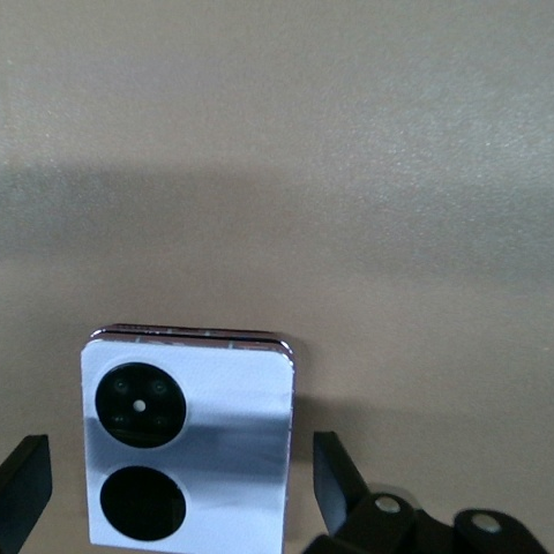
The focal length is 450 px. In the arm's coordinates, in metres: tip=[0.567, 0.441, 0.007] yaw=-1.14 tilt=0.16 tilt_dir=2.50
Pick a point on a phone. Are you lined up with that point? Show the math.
Phone: at (187, 447)
Spot straight below the gripper: (182, 441)
Error right in the image ≈ 0.004 m
Error up in the image ≈ 0.005 m
Image right, in the arm's axes = (cos(yaw), sin(yaw)) = (cos(-1.14), sin(-1.14)) = (0.418, -0.909)
Image up, in the arm's axes = (-sin(yaw), cos(yaw)) = (0.909, 0.418)
Move = error right × image right + error up × image up = 0.004 × (0.418, -0.909) + 0.005 × (0.909, 0.418) = (0.006, -0.002) m
Target = tip + move = (0.567, 0.441) + (0.006, -0.002) = (0.573, 0.439) m
Length of the move = √(0.006² + (-0.002)²) = 0.006 m
Lined up (within 0.02 m)? 0.006 < 0.02, so yes
